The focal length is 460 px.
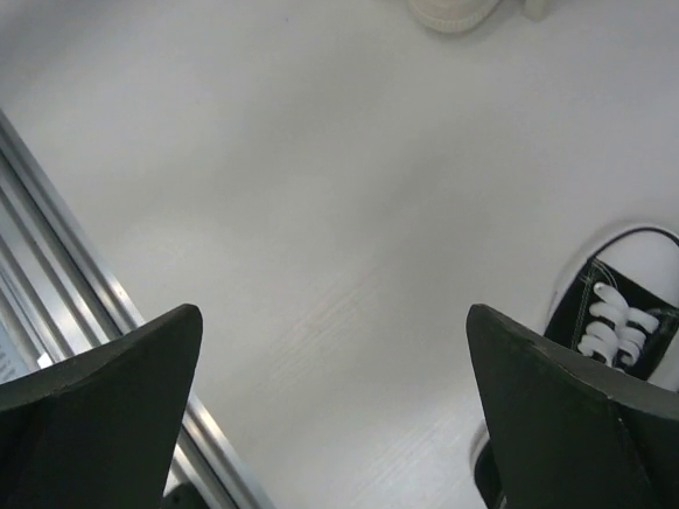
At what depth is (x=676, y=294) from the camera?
1.095ft

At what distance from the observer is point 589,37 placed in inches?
16.30

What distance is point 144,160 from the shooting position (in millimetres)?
488

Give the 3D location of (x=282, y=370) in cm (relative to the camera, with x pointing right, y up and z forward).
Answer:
(-5.2, -10.6, 42.0)

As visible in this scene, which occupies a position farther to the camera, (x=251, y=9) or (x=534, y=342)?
(x=251, y=9)

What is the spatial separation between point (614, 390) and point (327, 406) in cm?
34.8

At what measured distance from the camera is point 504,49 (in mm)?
428

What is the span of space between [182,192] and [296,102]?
0.15 metres

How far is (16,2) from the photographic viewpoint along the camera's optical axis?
56.3cm

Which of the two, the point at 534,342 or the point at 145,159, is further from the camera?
the point at 145,159

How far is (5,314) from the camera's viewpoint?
1.600 ft

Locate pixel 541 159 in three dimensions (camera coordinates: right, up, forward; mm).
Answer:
(181, 85, 405)

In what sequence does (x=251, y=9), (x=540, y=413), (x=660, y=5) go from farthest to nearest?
(x=251, y=9)
(x=660, y=5)
(x=540, y=413)

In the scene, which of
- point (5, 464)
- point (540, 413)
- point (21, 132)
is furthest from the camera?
point (21, 132)

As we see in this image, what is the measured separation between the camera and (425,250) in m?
0.41

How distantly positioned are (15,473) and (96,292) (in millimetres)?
458

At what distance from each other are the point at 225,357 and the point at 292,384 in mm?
70

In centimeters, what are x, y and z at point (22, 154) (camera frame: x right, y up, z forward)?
(-36.3, 11.4, 52.2)

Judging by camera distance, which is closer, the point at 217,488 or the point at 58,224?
the point at 217,488

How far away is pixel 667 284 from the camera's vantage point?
0.33 m

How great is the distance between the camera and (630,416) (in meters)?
0.07

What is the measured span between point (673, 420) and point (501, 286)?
0.35m

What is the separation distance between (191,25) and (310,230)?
0.28 meters
